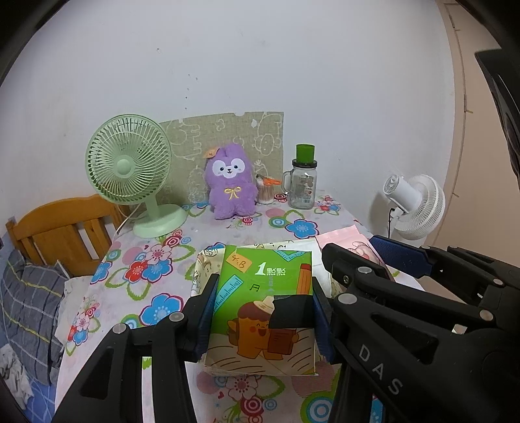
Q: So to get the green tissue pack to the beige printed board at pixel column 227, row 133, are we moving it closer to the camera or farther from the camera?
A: farther
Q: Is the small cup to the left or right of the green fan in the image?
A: right
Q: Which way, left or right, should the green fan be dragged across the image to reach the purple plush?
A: right
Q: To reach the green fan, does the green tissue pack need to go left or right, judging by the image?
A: left
